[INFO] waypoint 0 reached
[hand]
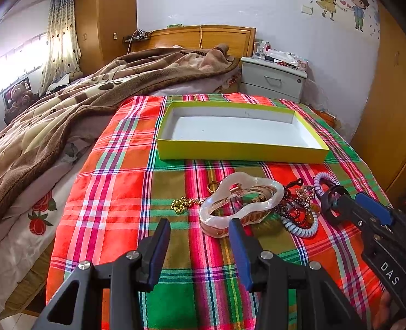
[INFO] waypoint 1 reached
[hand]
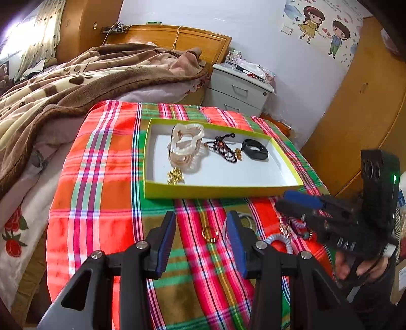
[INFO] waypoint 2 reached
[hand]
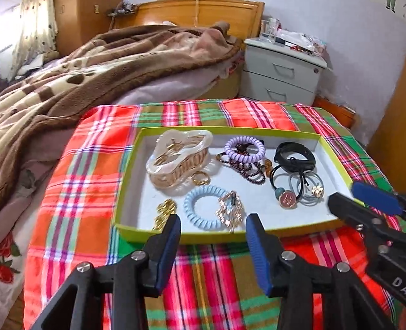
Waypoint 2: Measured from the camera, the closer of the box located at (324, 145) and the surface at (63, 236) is the surface at (63, 236).
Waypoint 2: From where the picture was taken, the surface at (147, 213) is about 194 millimetres away.
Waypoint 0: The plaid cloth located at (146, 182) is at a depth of 203 millimetres.
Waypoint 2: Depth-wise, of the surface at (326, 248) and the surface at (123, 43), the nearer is the surface at (326, 248).
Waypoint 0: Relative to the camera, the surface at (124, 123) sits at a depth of 316 millimetres.
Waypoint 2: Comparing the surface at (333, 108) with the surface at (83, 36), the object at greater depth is the surface at (83, 36).
